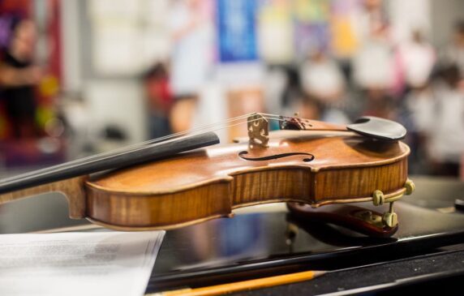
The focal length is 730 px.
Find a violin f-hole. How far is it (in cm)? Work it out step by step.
Position in the image: (276, 156)
Edge pixels: (239, 156), (313, 156)
Size in pixels = 313 - 239 = 74 px
Physical size ~ 7.4 cm
Distance = focal length * physical size / size in pixels = 730 * 7.4 / 74 = 73.0 cm
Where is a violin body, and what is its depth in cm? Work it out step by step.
Position in the image: (247, 179)
Edge pixels: (71, 211), (407, 155)
Size in pixels = sqrt((407 - 71)**2 + (211 - 155)**2) = 341 px
Physical size ~ 32.9 cm
Distance = focal length * physical size / size in pixels = 730 * 32.9 / 341 = 70.4 cm
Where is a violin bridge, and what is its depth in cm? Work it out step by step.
Position in the image: (258, 130)
Edge pixels: (255, 113), (261, 146)
Size in pixels = sqrt((261 - 255)**2 + (146 - 113)**2) = 34 px
Physical size ~ 3.4 cm
Distance = focal length * physical size / size in pixels = 730 * 3.4 / 34 = 73.0 cm
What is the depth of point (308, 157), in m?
0.738
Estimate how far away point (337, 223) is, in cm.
77.0
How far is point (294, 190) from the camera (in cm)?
72.2
